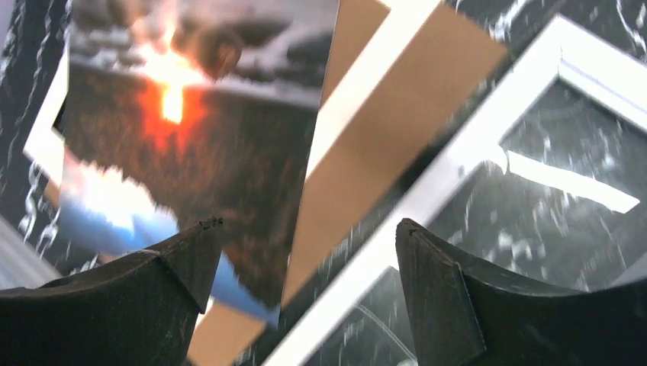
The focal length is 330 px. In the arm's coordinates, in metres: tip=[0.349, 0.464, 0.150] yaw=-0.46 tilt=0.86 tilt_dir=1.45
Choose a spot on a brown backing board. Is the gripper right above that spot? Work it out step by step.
Brown backing board: at (452, 55)
Where the gripper would land: (368, 197)
Gap right in the picture ≈ 0.061 m
Gap up in the picture ≈ 0.104 m
Picture right, in the arm's axes = (cos(yaw), sin(yaw)) = (cos(-0.46), sin(-0.46)) = (0.896, -0.444)
Picture up, in the arm's axes = (-sin(yaw), cos(yaw)) = (0.444, 0.896)
Move = gap right × picture right + gap up × picture up = 0.061 × (0.896, -0.444) + 0.104 × (0.444, 0.896) = (0.101, 0.066) m
Goal = tip + move = (0.349, 0.464) + (0.101, 0.066) = (0.450, 0.530) m
Distance to move = √(0.101² + 0.066²) = 0.121 m
Lined up (within 0.02 m)? 0.121 ≥ 0.02, so no
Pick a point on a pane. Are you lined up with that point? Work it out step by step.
Pane: at (553, 234)
Where the gripper would land: (368, 197)
Gap right in the picture ≈ 0.131 m
Gap up in the picture ≈ -0.022 m
Picture right, in the arm's axes = (cos(yaw), sin(yaw)) = (cos(-0.46), sin(-0.46)) = (0.896, -0.444)
Picture up, in the arm's axes = (-sin(yaw), cos(yaw)) = (0.444, 0.896)
Move = gap right × picture right + gap up × picture up = 0.131 × (0.896, -0.444) + (-0.022) × (0.444, 0.896) = (0.108, -0.078) m
Goal = tip + move = (0.349, 0.464) + (0.108, -0.078) = (0.457, 0.386) m
Distance to move = √(0.108² + (-0.078)²) = 0.133 m
Lined up (within 0.02 m)? 0.133 ≥ 0.02, so no
